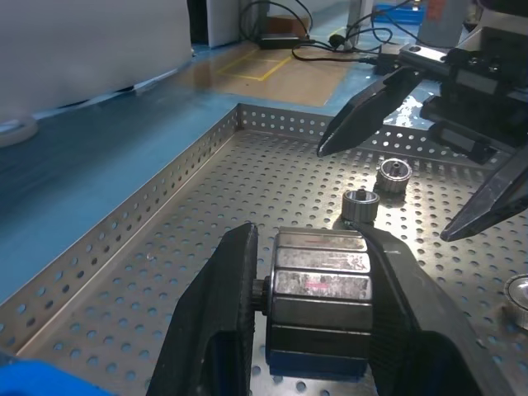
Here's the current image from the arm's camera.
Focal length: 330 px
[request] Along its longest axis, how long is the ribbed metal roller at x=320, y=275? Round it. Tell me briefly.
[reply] Estimated 0.04 meters.
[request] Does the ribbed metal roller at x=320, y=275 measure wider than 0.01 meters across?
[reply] Yes
